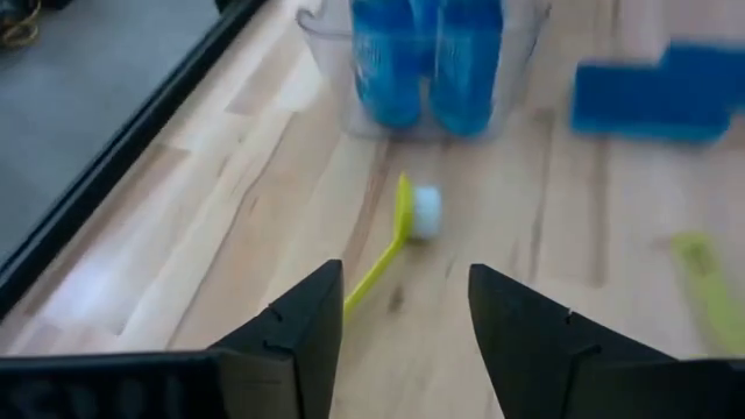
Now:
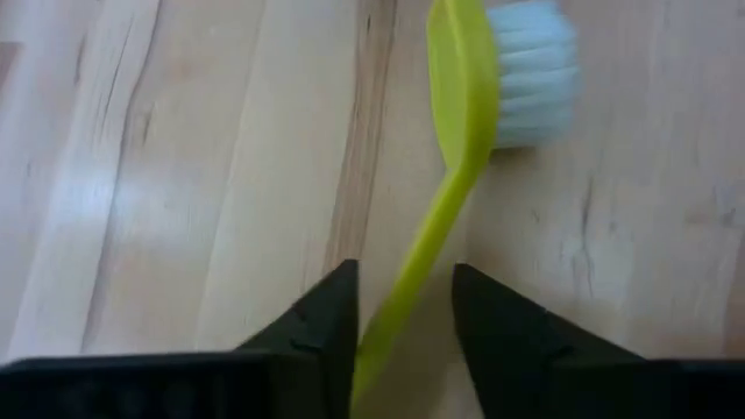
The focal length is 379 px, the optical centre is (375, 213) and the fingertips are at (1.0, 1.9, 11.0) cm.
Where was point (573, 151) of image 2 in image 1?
[445, 248]
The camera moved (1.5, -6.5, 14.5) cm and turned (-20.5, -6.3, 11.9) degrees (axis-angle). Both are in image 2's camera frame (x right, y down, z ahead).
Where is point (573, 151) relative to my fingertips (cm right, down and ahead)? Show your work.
In image 1: (445, 248)
Lens distortion: small
Corrected for the turn = (445, 248) rotated by (20.5, 6.3, -11.9) degrees = (484, 89)
Shift in x = 484 - 573 = -89 px
Pixels from centre = 484 - 375 = 109 px
Depth = (focal length * move right - pixels from centre * move ahead) / shift = (379 * 1.5 - 109 * 14.5) / (-89) = (568.5 - 1580.5) / (-89) = -1012 / (-89) = 11.4 cm
Right of the camera = (x - centre x) * depth / focal length = (573 - 375) * 11.4 / 379 = 6.0 cm
Down from the camera = (y - centre y) * depth / focal length = (151 - 213) * 11.4 / 379 = -1.9 cm
Offset = (right, down, depth) - fingertips = (6.0, -1.9, 11.4) - (1.0, 1.9, 11.0) = (5.0, -3.8, 0.4) cm
Between the fingers? no
